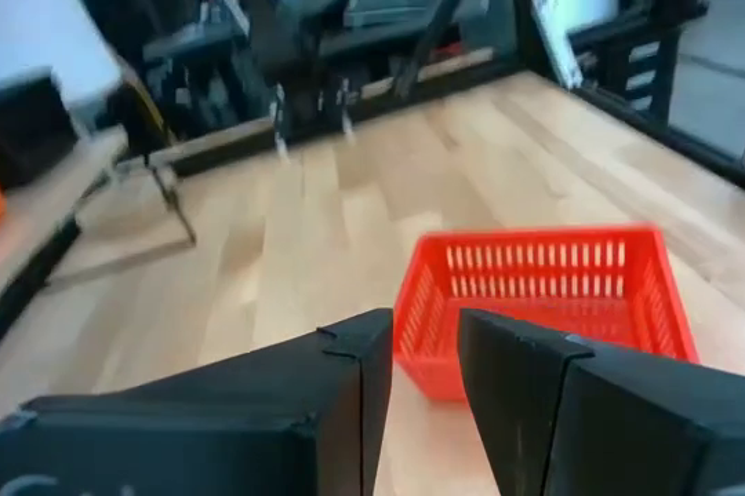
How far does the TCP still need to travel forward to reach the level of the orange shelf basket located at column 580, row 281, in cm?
19 cm more.
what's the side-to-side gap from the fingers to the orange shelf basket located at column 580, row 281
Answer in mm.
124 mm right, more or less.
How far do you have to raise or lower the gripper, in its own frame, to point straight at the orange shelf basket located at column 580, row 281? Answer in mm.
The gripper should go 69 mm down.
